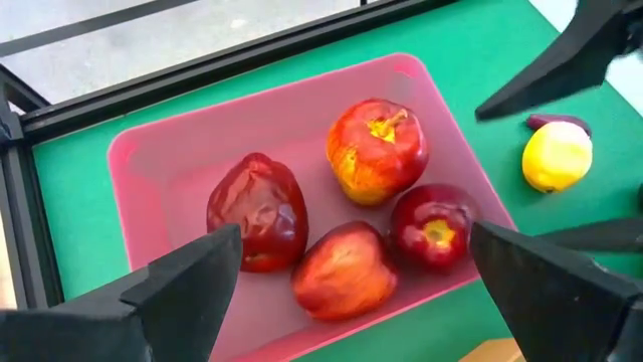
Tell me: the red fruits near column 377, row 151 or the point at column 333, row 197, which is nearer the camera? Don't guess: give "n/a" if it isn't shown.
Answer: The red fruits near column 377, row 151.
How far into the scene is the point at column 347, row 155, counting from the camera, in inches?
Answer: 9.3 inches.
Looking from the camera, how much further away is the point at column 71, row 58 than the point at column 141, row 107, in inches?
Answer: 40.6 inches.
